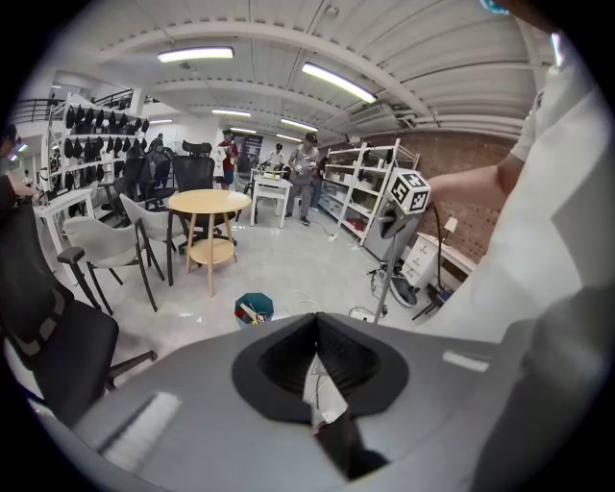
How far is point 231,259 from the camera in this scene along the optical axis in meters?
1.43

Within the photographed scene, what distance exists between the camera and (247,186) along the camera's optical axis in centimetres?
204.0

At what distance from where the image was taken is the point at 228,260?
1405 mm

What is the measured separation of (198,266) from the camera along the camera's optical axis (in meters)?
1.20

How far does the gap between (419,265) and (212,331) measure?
2.26 m

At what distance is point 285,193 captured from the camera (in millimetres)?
2177

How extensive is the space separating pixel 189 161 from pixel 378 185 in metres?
3.39

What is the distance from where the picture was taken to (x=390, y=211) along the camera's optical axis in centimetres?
37.9

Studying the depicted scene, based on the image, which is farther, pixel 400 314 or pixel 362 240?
pixel 362 240

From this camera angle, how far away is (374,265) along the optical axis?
2.11 m

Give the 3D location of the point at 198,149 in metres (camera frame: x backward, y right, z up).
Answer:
(-1.144, -1.189, 1.018)

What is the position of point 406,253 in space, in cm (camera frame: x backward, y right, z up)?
(-230.4, 171.7, -14.6)

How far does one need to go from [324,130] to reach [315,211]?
10.688 feet

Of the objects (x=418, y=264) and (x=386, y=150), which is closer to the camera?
(x=418, y=264)

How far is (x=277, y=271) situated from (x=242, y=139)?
5.83 metres

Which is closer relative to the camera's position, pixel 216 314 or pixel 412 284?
pixel 216 314

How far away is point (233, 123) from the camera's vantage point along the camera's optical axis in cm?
419.5
